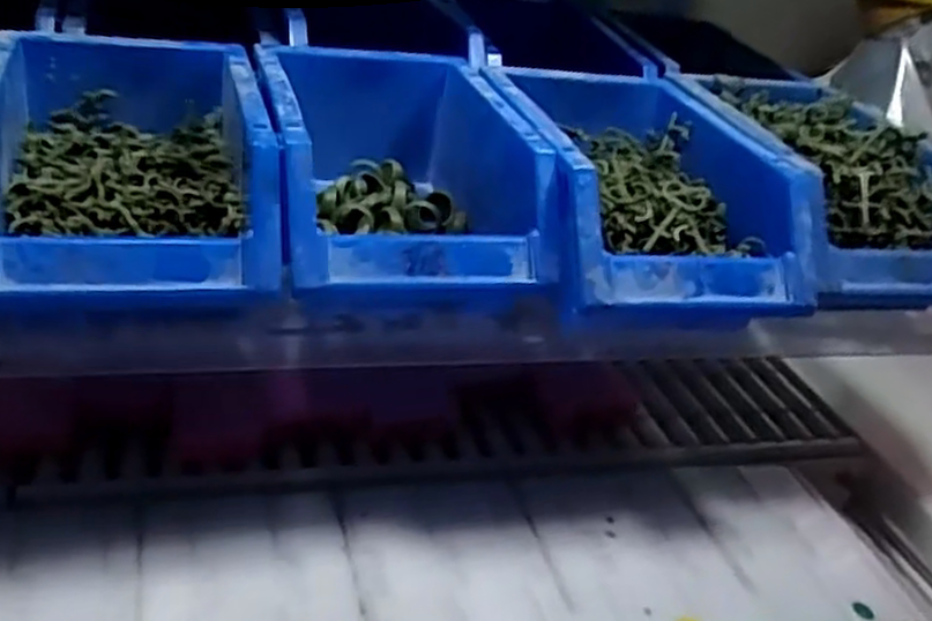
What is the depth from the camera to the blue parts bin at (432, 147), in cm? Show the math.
Opposite edges: (283, 163), (553, 163)
Actual span across the line of sight ≈ 13.5 cm
Span in the image = 553 − 283 = 270 px
Focal length ≈ 860 px
Distance = focal length × actual span ÷ span in the image = 860 × 13.5 ÷ 270 = 43.0 cm
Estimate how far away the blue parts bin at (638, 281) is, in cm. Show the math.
Opposite edges: (487, 69), (814, 308)
Actual span across the line of sight ≈ 21.1 cm
Span in the image = √((814 − 487)² + (308 − 69)²) = 405 px
Distance = focal length × actual span ÷ span in the image = 860 × 21.1 ÷ 405 = 44.8 cm
